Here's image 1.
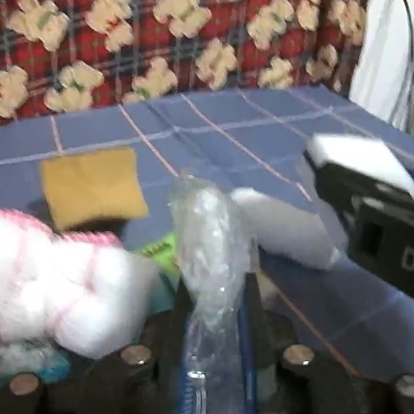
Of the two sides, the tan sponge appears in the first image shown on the left.
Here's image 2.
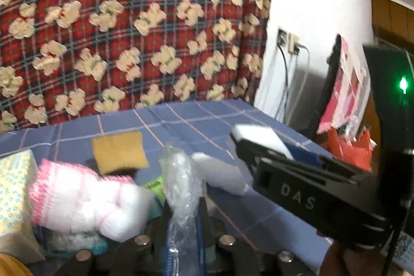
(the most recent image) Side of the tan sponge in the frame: left.
